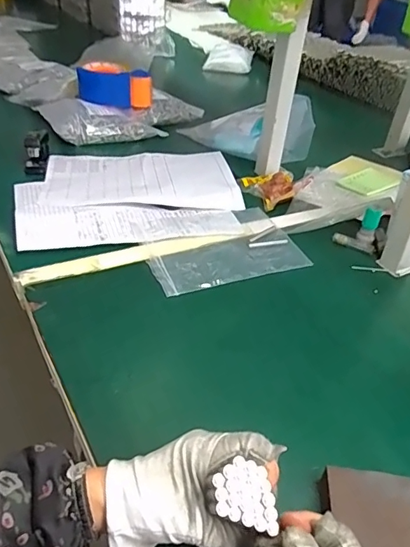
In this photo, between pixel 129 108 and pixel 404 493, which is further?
pixel 129 108

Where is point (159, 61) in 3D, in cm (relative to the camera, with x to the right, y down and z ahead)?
(-14.5, -68.9, 162.0)

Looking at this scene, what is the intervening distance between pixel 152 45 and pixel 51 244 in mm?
1276

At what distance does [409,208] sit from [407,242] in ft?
0.143

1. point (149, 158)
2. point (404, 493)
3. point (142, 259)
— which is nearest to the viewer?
point (404, 493)

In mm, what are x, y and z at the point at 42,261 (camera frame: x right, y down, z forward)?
(-193, -14, 590)

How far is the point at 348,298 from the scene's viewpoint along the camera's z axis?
0.593 metres

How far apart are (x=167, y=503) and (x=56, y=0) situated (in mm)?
2256

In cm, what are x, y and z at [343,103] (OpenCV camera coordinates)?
(39.1, -47.7, 137.2)

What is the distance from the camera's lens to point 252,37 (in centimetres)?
168.4

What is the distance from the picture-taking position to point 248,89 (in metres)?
1.500

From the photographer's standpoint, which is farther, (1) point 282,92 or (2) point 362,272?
(1) point 282,92

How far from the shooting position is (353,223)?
70.7cm

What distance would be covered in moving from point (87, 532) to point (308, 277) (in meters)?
0.403

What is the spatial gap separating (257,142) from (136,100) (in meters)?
0.279

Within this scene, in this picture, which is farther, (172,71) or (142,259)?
(172,71)

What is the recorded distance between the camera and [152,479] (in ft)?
1.027

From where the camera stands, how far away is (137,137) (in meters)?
0.949

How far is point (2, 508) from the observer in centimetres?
29.6

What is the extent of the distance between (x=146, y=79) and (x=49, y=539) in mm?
843

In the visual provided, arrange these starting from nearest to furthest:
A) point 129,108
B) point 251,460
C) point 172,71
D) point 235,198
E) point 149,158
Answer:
point 251,460, point 235,198, point 149,158, point 129,108, point 172,71

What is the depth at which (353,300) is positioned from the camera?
59.2cm

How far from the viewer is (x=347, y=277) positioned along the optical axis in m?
0.624
